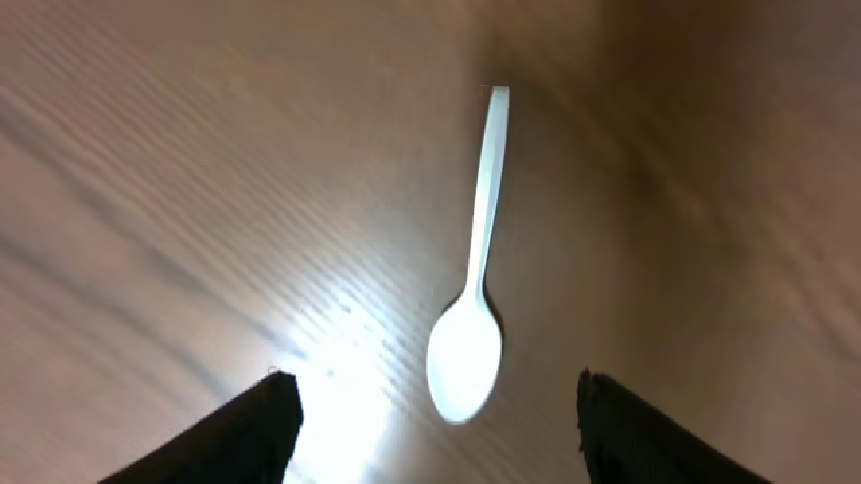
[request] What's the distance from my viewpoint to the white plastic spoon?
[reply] Roughly 23.1cm.
